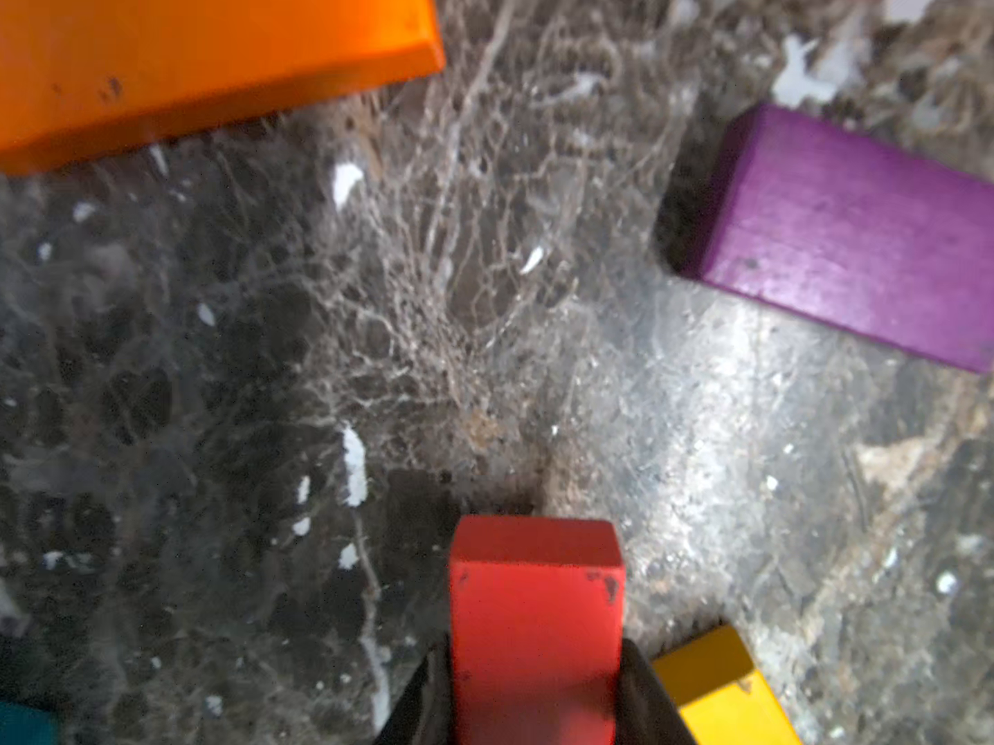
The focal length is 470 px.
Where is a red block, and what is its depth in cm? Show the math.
Pixel: (534, 571)
Edges: (453, 669), (617, 669)
Apparent size = 617 - 453 = 164 px
True size ≈ 3.0 cm
Depth = focal length · true size / apparent size = 470 · 3.0 / 164 = 8.6 cm
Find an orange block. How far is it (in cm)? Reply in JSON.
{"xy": [46, 81], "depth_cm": 7.7}
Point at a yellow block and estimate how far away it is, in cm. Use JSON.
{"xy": [733, 715], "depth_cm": 10.7}
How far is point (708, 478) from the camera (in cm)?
10.9
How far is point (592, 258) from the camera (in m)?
0.10
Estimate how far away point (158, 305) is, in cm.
10.0
